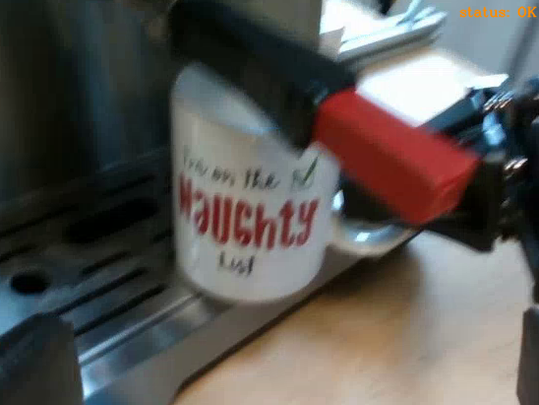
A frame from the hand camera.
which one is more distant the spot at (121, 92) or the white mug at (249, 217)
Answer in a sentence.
The more distant is the spot at (121, 92).
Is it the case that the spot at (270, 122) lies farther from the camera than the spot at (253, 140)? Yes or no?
no
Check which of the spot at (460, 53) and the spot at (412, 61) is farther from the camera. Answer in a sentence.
The more distant is the spot at (460, 53).
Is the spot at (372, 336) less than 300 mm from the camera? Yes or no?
no
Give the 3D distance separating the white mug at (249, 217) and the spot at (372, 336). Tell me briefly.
Roughly 145 mm in a straight line.
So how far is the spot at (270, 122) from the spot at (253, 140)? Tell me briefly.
Close to 49 mm.
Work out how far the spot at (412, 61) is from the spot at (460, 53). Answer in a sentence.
It comes to 823 mm.
